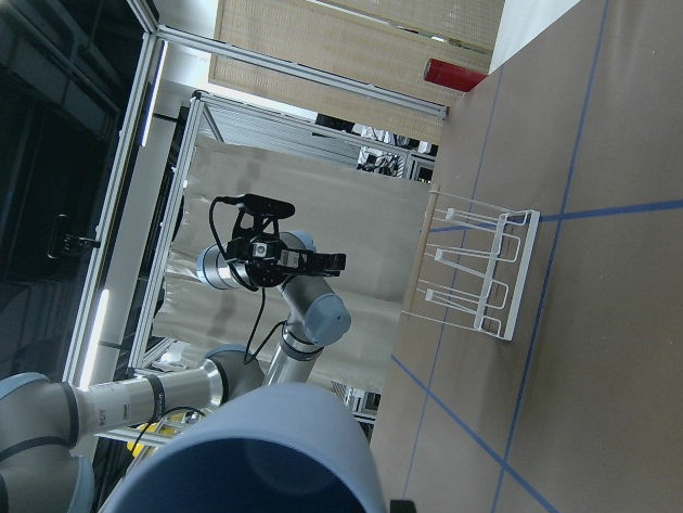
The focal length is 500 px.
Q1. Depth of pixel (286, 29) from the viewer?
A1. Roughly 1.89 meters.

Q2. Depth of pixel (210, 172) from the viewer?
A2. Roughly 2.05 meters.

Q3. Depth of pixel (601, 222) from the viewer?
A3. Roughly 0.68 meters.

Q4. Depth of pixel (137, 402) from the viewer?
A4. Roughly 0.87 meters.

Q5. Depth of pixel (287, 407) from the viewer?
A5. Roughly 0.16 meters.

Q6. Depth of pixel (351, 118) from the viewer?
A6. Roughly 2.07 meters.

